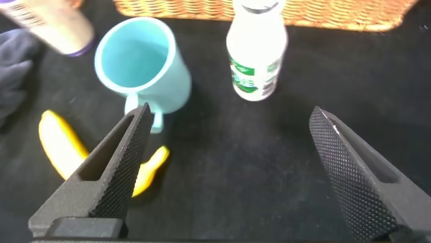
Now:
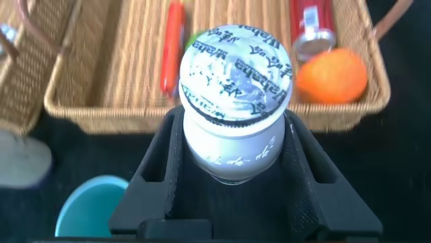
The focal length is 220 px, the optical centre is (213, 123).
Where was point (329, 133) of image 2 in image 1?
[363, 32]
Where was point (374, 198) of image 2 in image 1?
[398, 95]
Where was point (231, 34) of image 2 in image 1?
out of view
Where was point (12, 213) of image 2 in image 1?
[58, 75]
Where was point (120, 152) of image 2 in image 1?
hidden
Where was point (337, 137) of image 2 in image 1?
[372, 37]
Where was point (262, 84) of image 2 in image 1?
out of view
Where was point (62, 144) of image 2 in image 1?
[102, 23]
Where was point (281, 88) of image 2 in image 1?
out of view
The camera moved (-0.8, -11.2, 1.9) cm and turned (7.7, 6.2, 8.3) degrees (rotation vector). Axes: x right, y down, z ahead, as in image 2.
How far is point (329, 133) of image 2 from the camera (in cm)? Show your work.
In image 1: (363, 32)
Lens distortion: small
Corrected for the turn = (363, 32) rotated by (-7.7, -6.2, -8.3) degrees = (314, 53)
Parallax in y = 53 − 133 = -80 px
Pixels from centre = 53 − 123 = -70 px
Depth = (focal length × move down − pixels from centre × move ahead) / parallax = (220 × (-11.2) − (-70) × 1.9) / (-80) = (-2464 − (-133)) / (-80) = -2331 / (-80) = 29.1 cm
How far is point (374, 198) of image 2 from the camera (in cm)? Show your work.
In image 1: (398, 95)
Lens distortion: small
Corrected for the turn = (398, 95) rotated by (-7.7, -6.2, -8.3) degrees = (355, 103)
Parallax in y = 103 − 198 = -95 px
Pixels from centre = 103 − 123 = -20 px
Depth = (focal length × move down − pixels from centre × move ahead) / parallax = (220 × (-11.2) − (-20) × 1.9) / (-95) = (-2464 − (-38)) / (-95) = -2426 / (-95) = 25.5 cm
